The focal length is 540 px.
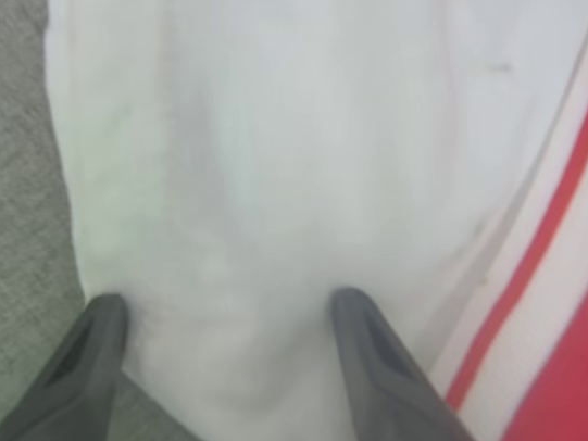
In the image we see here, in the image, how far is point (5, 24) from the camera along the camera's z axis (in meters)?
0.093

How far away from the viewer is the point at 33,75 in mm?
93

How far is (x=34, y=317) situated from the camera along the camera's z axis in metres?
0.086

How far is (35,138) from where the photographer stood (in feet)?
0.302

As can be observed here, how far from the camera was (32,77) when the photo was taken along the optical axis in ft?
0.306
